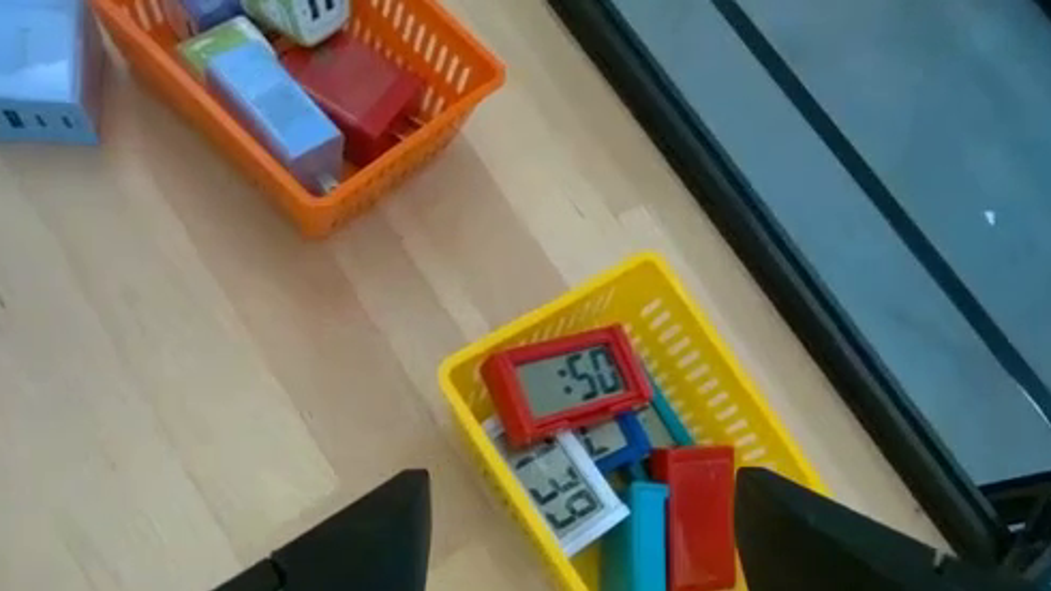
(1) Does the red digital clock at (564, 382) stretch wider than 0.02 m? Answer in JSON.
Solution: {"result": true}
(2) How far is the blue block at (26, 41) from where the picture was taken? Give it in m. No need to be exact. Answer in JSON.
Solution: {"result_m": 0.28}
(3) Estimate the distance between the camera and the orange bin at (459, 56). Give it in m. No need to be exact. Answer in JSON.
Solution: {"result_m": 0.31}
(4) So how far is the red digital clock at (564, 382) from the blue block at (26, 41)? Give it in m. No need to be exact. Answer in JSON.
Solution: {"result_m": 0.26}
